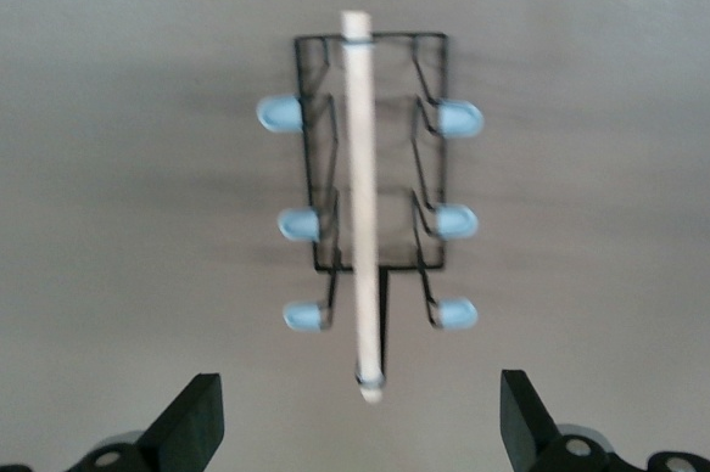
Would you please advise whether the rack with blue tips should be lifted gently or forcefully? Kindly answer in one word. Gently
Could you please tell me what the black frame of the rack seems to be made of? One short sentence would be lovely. It seems to be made of coated metal wire.
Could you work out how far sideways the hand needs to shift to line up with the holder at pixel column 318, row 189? left by 6.2 centimetres
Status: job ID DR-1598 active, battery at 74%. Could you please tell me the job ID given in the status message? Job ID DR-1598
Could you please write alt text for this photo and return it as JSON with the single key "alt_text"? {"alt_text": "A black wire rack with six light blue tips and a white rod along its middle, on a plain grey surface, with dark gripper jaws at the lower edge."}
